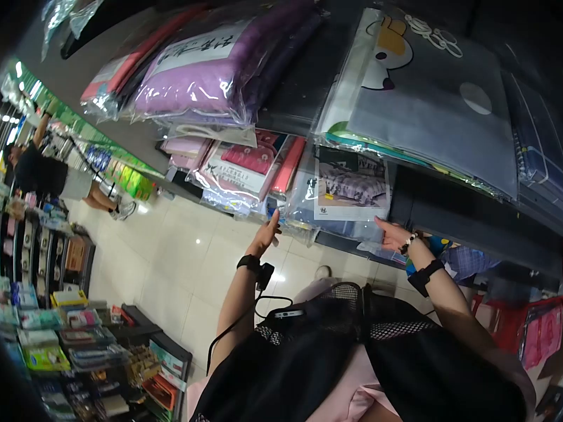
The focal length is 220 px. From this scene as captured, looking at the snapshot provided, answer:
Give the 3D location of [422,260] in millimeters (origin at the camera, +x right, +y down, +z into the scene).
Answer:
(289, 105, 372)

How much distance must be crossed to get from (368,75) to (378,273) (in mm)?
1204

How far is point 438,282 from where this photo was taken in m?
0.33

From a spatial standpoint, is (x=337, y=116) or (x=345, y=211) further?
(x=345, y=211)

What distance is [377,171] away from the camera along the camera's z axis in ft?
1.76

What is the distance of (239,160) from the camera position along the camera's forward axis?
593 mm

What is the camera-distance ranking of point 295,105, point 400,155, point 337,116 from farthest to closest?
point 295,105 > point 337,116 > point 400,155

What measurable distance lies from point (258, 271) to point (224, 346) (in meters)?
0.22

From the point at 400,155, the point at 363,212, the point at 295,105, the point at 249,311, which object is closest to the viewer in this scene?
the point at 400,155

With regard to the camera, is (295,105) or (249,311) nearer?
(295,105)

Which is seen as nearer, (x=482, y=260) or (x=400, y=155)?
(x=400, y=155)

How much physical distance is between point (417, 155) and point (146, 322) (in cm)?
172.2

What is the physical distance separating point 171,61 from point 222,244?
1.24 meters

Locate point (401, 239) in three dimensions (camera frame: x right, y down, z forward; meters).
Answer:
(0.271, 0.067, 0.436)

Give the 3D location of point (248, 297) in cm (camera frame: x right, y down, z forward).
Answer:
(-6.7, 16.9, 40.1)

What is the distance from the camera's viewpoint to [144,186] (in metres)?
1.34

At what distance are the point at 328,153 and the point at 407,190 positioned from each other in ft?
0.79

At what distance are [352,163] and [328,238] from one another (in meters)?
0.67

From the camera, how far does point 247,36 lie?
8.44 inches

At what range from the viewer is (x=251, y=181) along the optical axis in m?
0.58

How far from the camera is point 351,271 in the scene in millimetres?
1198

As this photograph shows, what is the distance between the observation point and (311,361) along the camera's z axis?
0.689 feet

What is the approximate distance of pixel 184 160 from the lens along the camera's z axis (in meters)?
0.73
